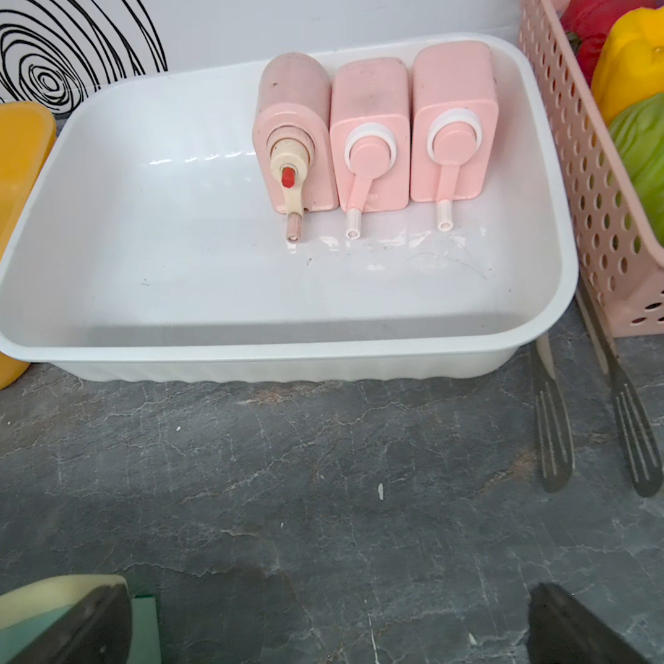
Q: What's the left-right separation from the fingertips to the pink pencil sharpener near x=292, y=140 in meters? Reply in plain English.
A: From here, 0.026 m left.
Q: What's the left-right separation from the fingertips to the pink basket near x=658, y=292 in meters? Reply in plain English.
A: From here, 0.171 m right.
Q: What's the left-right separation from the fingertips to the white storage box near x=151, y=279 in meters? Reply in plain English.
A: From here, 0.148 m left.
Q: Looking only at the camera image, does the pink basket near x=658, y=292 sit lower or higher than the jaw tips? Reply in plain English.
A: The pink basket near x=658, y=292 is higher in the camera image.
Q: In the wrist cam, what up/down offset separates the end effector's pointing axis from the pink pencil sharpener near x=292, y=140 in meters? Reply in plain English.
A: The pink pencil sharpener near x=292, y=140 is 0.092 m up.
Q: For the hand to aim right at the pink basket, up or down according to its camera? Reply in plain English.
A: That's a move up.
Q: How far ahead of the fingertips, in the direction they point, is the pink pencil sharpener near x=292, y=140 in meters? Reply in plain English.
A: Looks like 0.249 m.
